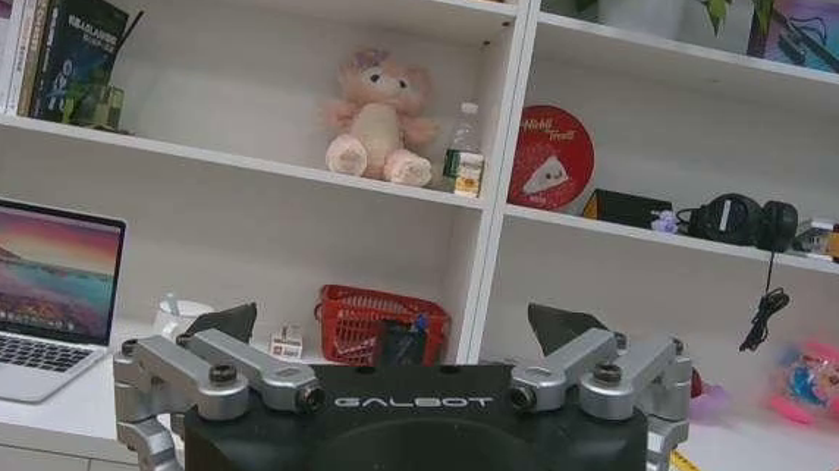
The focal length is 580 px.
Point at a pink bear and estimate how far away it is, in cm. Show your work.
Location: (377, 121)
Opposite edges: (329, 108), (436, 123)
Span in pixels = √((436 - 329)² + (123 - 108)²) = 108 px
Actual span ≈ 21.3 cm
Depth = focal length × actual span / span in pixels = 580 × 21.3 / 108 = 114.4 cm
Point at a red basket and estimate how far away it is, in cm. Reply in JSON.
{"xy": [354, 311], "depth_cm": 104.5}
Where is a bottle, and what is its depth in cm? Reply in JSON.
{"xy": [462, 157], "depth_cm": 104.9}
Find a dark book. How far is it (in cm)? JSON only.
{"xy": [84, 24], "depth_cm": 108.0}
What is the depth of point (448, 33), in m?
1.171
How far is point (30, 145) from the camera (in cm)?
119.2
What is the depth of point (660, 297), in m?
1.279
